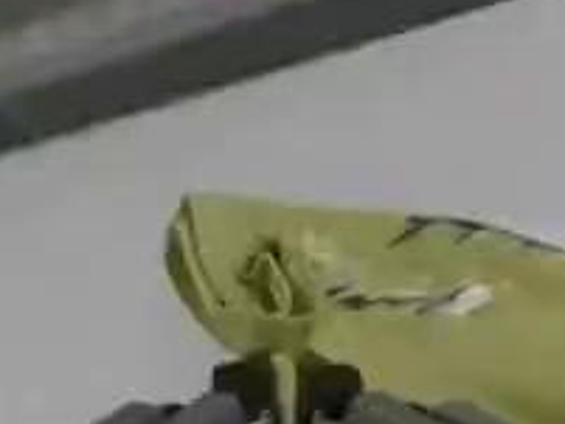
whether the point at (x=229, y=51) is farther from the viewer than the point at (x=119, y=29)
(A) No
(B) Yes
(B)
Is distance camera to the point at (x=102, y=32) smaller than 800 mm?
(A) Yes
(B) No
(B)
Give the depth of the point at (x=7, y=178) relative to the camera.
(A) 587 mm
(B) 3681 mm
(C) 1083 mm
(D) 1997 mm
(A)
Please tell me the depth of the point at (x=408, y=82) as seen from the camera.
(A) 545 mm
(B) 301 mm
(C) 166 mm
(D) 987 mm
(A)
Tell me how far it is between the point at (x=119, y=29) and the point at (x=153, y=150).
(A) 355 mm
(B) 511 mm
(B)
